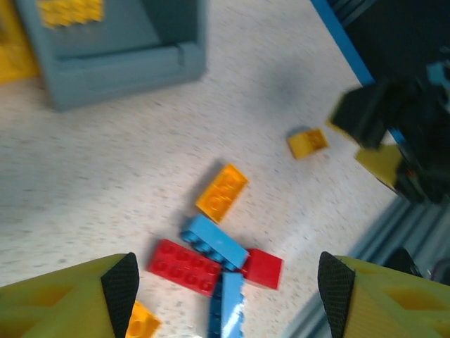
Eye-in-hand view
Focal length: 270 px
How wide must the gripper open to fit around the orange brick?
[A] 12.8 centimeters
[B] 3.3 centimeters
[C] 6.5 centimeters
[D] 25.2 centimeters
[B] 3.3 centimeters
